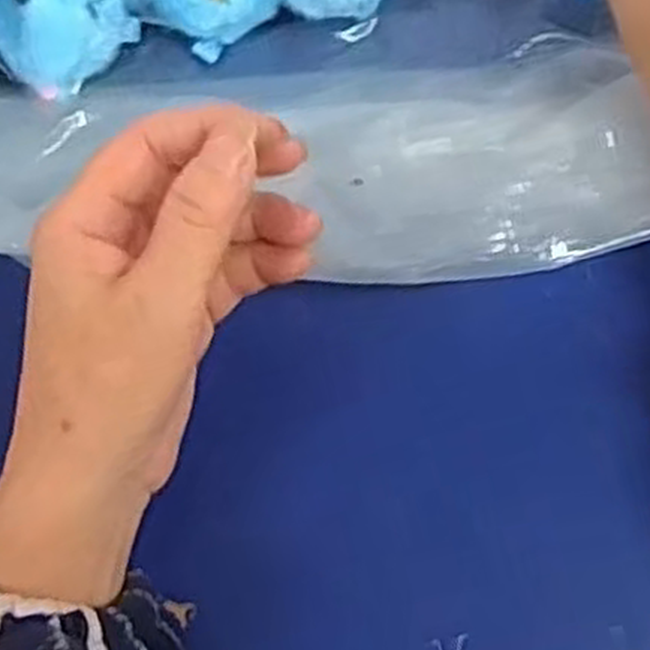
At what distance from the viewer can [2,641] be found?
0.255 m

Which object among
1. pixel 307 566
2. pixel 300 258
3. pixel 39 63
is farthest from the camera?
pixel 39 63

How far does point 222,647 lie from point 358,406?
0.099 meters

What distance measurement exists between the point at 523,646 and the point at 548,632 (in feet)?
0.035

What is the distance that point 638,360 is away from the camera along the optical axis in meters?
0.374

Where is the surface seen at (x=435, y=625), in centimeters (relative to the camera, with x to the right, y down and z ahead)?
(3.9, 10.6, 34.0)

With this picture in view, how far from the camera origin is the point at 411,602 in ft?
1.127

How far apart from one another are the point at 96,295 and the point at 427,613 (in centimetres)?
16.3

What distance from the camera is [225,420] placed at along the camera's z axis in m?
0.355

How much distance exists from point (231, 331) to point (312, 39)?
0.141 m

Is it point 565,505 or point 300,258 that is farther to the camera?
point 565,505

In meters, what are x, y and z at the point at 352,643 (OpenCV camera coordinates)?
(0.010, 0.113, 0.340)

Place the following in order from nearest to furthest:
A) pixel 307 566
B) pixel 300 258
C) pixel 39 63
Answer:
pixel 300 258 < pixel 307 566 < pixel 39 63

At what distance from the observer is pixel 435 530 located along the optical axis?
35.1 cm

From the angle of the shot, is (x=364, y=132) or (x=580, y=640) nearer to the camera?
(x=580, y=640)

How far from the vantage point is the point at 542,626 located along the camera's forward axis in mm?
343

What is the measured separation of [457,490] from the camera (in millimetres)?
355

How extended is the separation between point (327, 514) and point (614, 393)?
0.385 feet

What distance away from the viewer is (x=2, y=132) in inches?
15.29

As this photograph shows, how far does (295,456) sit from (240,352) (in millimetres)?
43

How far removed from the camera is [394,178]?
0.366 meters

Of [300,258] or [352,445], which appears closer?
[300,258]

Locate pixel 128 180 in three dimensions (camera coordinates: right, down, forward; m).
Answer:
(-0.058, -0.042, 0.293)
